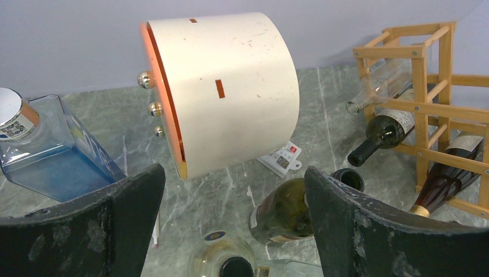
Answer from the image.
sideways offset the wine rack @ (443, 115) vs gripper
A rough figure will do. Right 35 centimetres
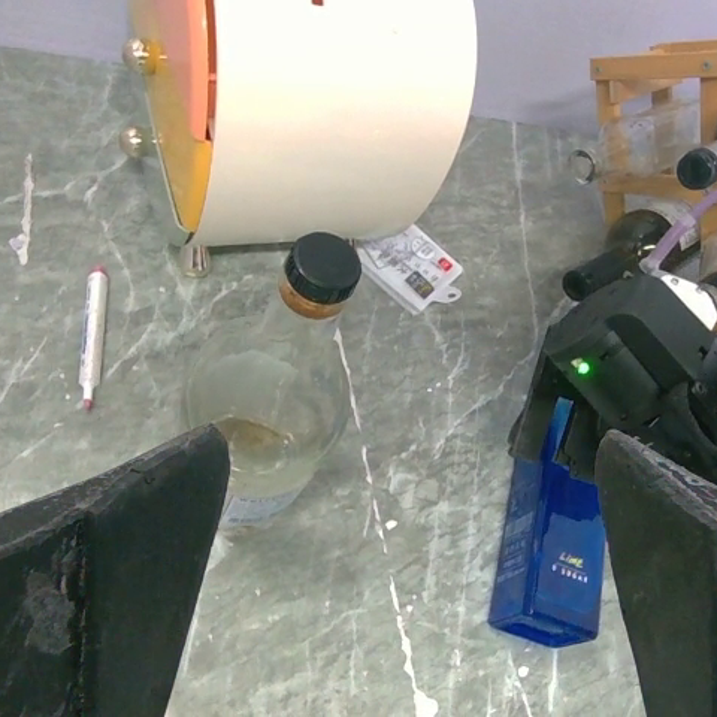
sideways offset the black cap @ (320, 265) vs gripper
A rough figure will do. Left 4 centimetres
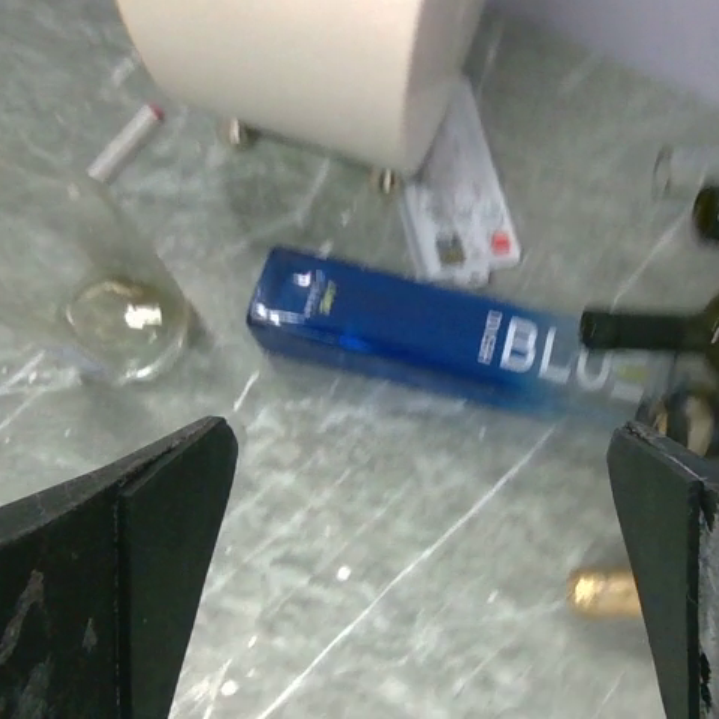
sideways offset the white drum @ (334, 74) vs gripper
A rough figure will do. Left 6 centimetres
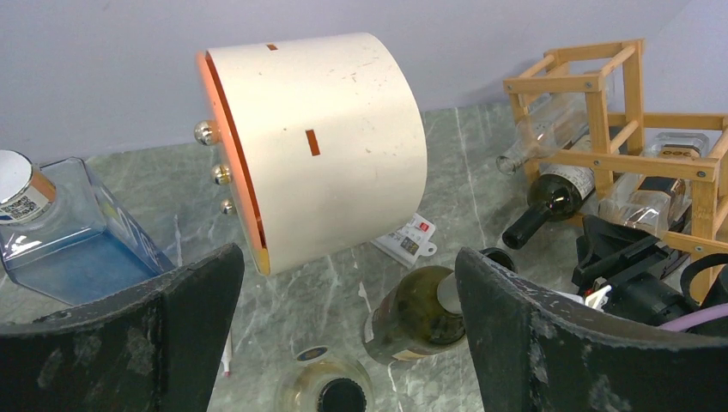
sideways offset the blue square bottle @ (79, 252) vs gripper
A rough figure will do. Left 16 centimetres
